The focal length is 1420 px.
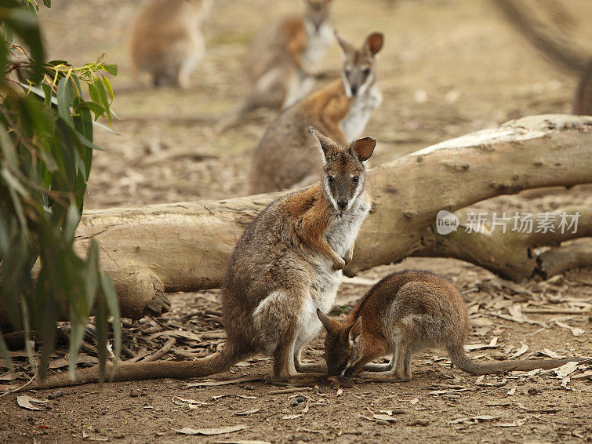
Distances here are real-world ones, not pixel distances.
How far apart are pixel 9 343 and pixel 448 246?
11.0 feet

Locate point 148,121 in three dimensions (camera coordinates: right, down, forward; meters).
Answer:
(-2.07, -1.41, 19.94)

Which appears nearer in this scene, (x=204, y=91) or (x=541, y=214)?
(x=541, y=214)

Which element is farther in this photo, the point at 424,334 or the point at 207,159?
the point at 207,159

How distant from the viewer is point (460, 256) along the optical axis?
10492 mm

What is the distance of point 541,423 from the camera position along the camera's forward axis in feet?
21.6

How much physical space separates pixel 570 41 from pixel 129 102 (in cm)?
1748

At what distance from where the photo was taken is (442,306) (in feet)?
25.7

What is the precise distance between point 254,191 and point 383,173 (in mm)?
3553

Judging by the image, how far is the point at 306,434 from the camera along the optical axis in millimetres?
6551

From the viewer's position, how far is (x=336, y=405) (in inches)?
286

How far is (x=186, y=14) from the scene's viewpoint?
80.7 ft

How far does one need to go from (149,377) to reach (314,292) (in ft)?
3.40

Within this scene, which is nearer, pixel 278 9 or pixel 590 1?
pixel 590 1

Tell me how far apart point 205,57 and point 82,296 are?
75.2 ft

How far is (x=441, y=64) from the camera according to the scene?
24.3 metres

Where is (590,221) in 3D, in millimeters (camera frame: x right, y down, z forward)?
(2298, -3, 11117)

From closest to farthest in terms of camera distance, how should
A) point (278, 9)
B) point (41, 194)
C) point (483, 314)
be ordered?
point (41, 194), point (483, 314), point (278, 9)

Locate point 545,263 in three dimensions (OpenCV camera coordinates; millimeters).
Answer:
(1938, 320, 11054)

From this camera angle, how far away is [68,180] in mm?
5727

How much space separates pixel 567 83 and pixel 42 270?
16845 mm

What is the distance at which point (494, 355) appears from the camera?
8.66 meters

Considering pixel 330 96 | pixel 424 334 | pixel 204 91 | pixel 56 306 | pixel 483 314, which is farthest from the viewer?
pixel 204 91
